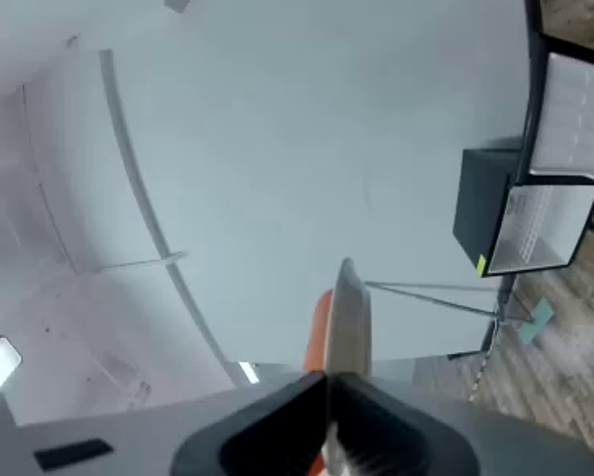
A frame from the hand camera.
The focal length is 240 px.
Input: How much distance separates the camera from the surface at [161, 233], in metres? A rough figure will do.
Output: 1.40 m
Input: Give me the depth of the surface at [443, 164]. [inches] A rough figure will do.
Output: 37 in
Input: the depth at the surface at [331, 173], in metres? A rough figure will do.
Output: 1.07 m
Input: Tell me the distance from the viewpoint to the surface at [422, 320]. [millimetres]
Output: 1342 mm
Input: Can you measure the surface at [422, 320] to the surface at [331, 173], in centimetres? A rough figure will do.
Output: 105 cm
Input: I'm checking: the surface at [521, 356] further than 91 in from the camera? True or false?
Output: false
